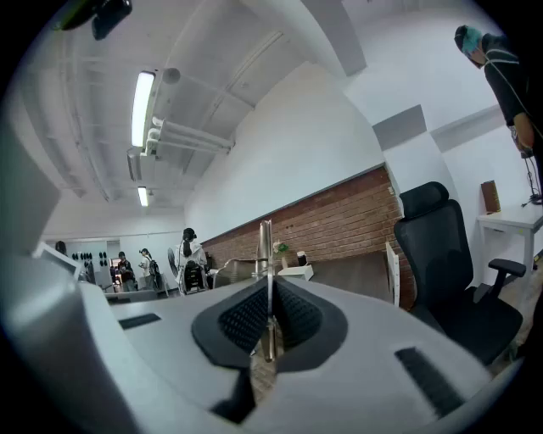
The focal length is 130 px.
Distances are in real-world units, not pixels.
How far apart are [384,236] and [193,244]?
2.342m

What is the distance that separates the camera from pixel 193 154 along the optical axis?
7.576 ft

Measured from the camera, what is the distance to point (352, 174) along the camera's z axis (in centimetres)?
90.0

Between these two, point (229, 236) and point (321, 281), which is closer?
point (321, 281)

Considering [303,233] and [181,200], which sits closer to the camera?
[303,233]

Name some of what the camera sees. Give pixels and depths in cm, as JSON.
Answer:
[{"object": "container", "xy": [292, 272], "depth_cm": 92.6}]

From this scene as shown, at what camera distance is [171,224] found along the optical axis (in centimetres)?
424.5

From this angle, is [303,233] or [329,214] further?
[303,233]

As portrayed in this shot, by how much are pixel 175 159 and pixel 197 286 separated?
274.2cm

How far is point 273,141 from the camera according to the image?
1409 mm

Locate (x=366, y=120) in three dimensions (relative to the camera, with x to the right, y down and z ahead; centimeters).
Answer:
(76.2, -74.6, 75.5)

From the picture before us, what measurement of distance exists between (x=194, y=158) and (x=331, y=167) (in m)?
2.734

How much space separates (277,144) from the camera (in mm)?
1370

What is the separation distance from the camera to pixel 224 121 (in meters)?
1.801

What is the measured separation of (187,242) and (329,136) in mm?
2189

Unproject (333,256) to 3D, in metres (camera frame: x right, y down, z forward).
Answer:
(0.602, 0.425, 1.148)

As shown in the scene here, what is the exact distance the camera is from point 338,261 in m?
1.042

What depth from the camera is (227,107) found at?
1.560 metres
